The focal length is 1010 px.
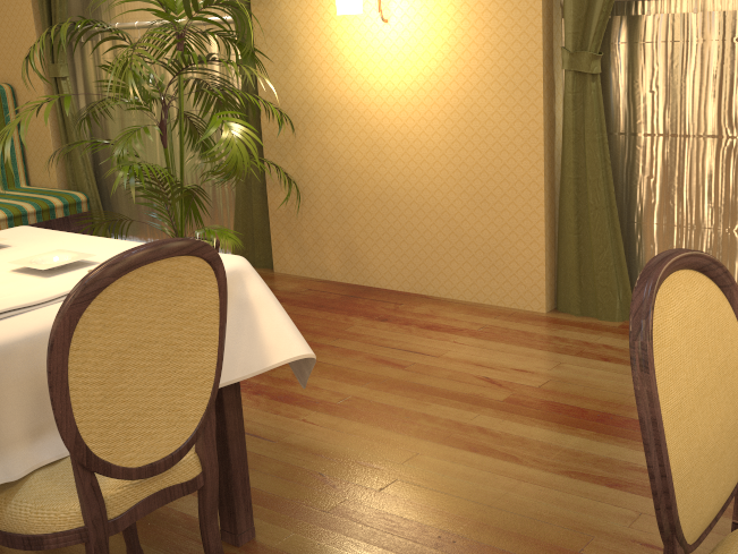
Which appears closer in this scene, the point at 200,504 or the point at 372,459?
the point at 200,504

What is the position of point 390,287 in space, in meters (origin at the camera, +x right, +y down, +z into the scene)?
(0.11, 0.05, 4.96)

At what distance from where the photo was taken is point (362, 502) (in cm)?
283

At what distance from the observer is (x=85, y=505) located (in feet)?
6.20

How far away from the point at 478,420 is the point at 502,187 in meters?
1.41

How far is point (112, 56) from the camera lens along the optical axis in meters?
6.15

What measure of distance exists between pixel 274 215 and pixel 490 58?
1568 millimetres

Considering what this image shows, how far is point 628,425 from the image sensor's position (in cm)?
323

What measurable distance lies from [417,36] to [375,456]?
7.07 ft

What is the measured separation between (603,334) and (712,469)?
103 inches

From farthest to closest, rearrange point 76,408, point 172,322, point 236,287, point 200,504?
point 236,287 → point 200,504 → point 172,322 → point 76,408

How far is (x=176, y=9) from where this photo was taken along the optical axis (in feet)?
14.9

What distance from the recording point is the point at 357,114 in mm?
4833

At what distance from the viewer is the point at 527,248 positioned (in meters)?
4.42

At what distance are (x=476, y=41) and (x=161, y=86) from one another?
1.59 metres

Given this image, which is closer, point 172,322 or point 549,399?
point 172,322

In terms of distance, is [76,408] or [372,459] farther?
[372,459]

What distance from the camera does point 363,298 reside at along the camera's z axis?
191 inches

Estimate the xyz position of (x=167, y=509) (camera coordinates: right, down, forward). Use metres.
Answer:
(-0.58, 0.66, 2.86)

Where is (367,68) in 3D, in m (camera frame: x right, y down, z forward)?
(-0.01, -0.98, 4.73)

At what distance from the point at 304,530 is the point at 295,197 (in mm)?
2755

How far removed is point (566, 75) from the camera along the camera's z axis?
4.15 metres

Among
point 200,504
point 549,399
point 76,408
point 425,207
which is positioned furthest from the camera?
point 425,207
